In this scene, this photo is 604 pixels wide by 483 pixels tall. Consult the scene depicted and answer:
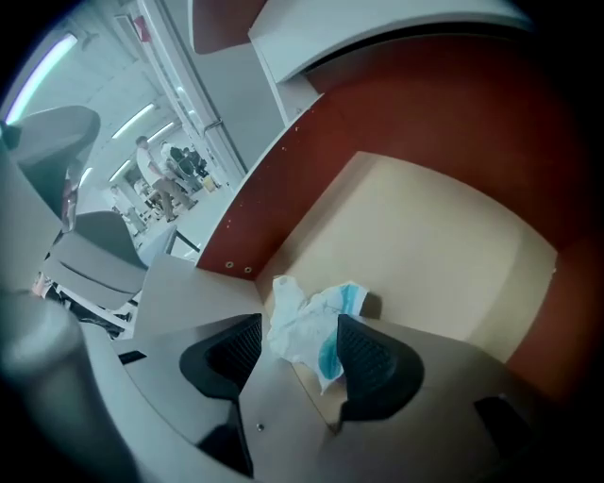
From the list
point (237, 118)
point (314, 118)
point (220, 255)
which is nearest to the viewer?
point (314, 118)

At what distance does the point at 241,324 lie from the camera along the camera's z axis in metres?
0.071

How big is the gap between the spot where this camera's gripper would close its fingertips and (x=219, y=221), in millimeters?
125

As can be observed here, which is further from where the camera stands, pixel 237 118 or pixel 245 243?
pixel 237 118

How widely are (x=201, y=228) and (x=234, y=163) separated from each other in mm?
1614

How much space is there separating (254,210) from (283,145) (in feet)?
0.266

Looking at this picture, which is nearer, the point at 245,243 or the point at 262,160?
the point at 262,160

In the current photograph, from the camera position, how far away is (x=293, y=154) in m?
0.146

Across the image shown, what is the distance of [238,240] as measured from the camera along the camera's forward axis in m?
0.174

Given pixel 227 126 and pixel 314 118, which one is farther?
pixel 227 126

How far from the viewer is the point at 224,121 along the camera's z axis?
1.080ft

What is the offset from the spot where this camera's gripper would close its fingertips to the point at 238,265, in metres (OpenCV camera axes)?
(-0.079, -0.023, 0.088)

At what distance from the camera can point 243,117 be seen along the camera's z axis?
1.150 ft

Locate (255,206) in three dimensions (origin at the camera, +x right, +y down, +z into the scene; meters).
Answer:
(-0.050, -0.045, 0.160)

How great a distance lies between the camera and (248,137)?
39.8cm

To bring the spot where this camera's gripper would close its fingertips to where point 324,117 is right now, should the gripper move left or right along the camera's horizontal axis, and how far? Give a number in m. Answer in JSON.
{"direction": "right", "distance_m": 0.037}

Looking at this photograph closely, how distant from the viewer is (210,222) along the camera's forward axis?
1638 mm

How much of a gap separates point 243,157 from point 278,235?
405mm

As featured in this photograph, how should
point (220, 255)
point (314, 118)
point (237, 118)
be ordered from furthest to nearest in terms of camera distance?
point (237, 118), point (220, 255), point (314, 118)

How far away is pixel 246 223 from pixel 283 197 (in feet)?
0.179

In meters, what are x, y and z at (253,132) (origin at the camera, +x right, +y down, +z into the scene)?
(-0.151, -0.378, 0.397)

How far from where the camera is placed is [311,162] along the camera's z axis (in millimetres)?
159

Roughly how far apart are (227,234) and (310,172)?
12.8 centimetres

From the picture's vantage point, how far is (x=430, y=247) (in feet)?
0.314

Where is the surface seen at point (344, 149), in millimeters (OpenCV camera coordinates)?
(62, -127, 165)

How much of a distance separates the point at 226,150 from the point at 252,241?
39.7cm
